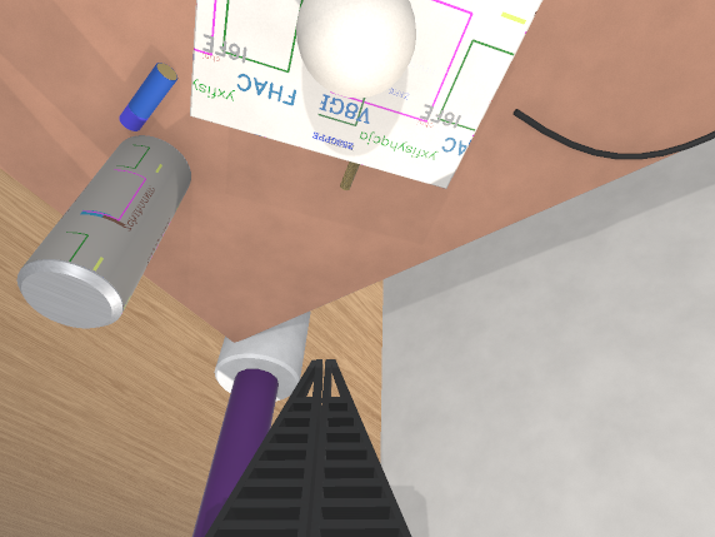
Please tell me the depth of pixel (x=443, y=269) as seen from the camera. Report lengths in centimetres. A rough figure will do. Its depth is about 85 centimeters.
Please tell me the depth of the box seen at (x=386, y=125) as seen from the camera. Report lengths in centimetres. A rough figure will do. Its depth is about 23 centimeters.
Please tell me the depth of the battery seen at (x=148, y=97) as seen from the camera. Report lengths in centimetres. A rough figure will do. Its depth is about 31 centimeters.
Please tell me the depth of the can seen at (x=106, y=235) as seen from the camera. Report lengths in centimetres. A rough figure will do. Its depth is about 27 centimeters.
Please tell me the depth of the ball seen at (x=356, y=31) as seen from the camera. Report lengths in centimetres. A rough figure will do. Its depth is about 16 centimeters.
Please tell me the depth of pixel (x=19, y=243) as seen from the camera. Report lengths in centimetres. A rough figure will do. Its depth is about 148 centimeters.
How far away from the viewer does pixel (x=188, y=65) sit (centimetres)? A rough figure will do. 30 centimeters.
